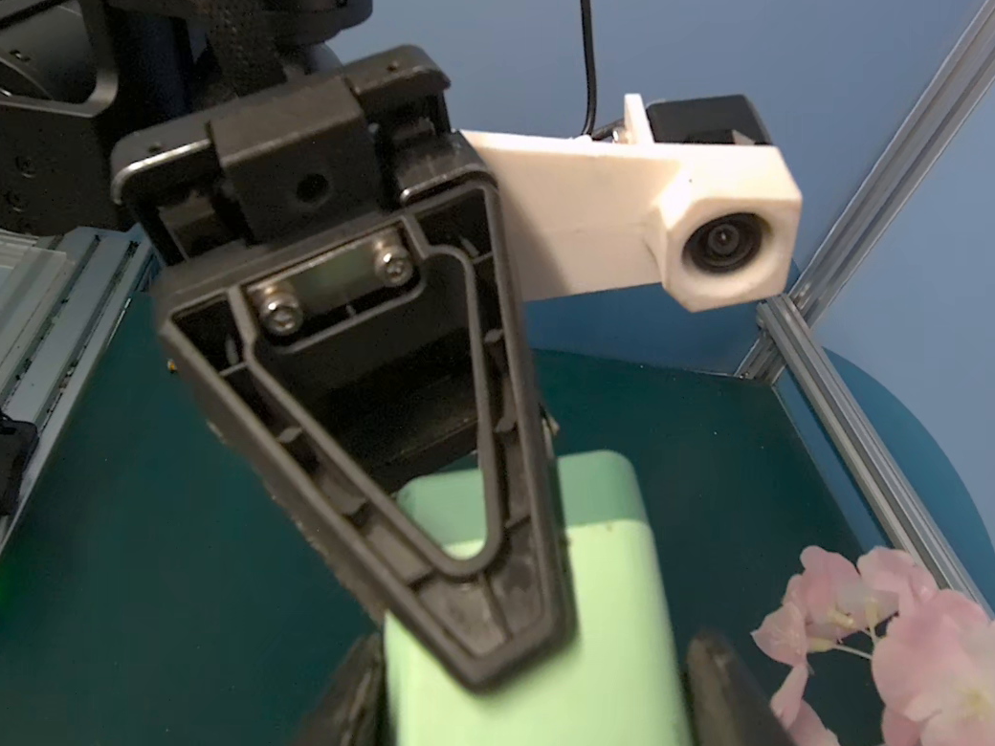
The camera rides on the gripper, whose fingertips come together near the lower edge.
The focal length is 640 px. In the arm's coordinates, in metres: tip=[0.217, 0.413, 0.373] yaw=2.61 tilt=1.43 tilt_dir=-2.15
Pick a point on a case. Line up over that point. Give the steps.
Case: at (533, 730)
Where the gripper would land: (561, 686)
Offset right in the image ≈ -0.007 m
Offset up in the image ≈ -0.009 m
Image right, in the arm's axes = (cos(yaw), sin(yaw)) = (cos(2.61), sin(2.61)) = (-0.862, 0.507)
Image up, in the arm's axes = (-sin(yaw), cos(yaw)) = (-0.507, -0.862)
Move = offset right × image right + offset up × image up = -0.007 × (-0.862, 0.507) + (-0.009) × (-0.507, -0.862) = (0.011, 0.004) m
New position = tip + move = (0.217, 0.413) + (0.011, 0.004) = (0.228, 0.417) m
Length of the move = √(0.011² + 0.004²) = 0.012 m
Lined up to begin with (within 0.02 m)? 0.012 < 0.02, so yes
